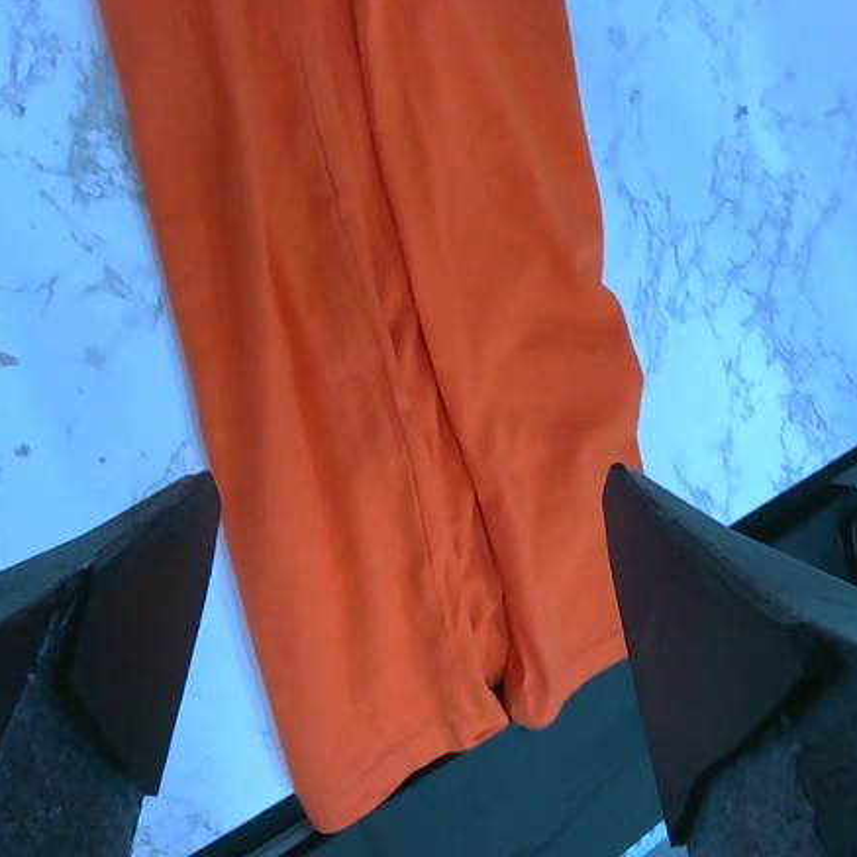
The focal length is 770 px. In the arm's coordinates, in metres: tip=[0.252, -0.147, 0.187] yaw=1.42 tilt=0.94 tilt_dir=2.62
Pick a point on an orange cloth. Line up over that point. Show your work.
Orange cloth: at (350, 83)
Where the gripper would land: (214, 425)
Error right in the image ≈ 0.055 m
Error up in the image ≈ 0.140 m
Image right, in the arm's axes = (cos(yaw), sin(yaw)) = (cos(1.42), sin(1.42)) = (0.150, 0.989)
Image up, in the arm's axes = (-sin(yaw), cos(yaw)) = (-0.989, 0.150)
Move = error right · image right + error up · image up = 0.055 · (0.150, 0.989) + 0.140 · (-0.989, 0.150) = (-0.130, 0.075) m
New position = tip + move = (0.252, -0.147) + (-0.130, 0.075) = (0.122, -0.072) m
Distance to move = √((-0.130)² + 0.075²) = 0.150 m
Lined up already (within 0.02 m)? 0.150 ≥ 0.02, so no
